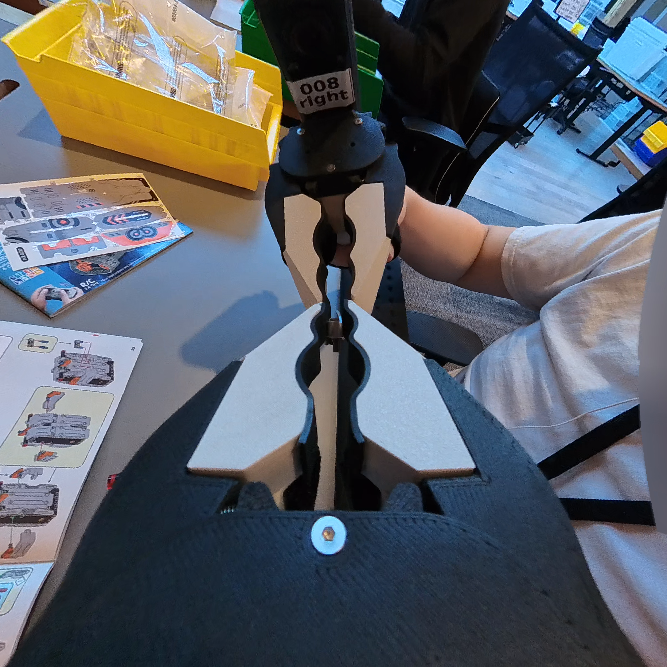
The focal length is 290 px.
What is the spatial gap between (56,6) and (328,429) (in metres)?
0.631

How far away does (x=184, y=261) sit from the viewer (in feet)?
1.229

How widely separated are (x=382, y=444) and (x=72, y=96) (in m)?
0.544

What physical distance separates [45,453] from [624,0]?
6813 millimetres

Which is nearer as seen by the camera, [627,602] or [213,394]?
[213,394]

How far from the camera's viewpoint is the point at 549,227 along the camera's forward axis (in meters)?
0.366

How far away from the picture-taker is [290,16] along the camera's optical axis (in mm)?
137

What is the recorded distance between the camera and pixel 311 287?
172 mm

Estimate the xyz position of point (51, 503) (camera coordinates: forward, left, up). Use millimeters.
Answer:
(226, 212, -128)

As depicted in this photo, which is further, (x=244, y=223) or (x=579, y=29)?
(x=579, y=29)

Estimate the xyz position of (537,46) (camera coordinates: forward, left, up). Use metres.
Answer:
(0.993, -0.707, 0.993)

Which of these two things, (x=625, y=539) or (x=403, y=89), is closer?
(x=625, y=539)

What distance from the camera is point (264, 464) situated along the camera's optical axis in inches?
2.61

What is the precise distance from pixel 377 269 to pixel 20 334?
33.7 cm

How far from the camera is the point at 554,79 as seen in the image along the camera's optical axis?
36.59 inches

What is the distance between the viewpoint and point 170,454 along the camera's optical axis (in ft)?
0.224

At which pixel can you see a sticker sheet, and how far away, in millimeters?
(78,215), 355 millimeters

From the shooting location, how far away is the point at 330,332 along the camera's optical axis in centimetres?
13.8

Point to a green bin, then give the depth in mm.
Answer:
(366, 60), 682 mm

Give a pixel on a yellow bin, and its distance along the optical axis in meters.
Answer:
(146, 121), 0.386 meters
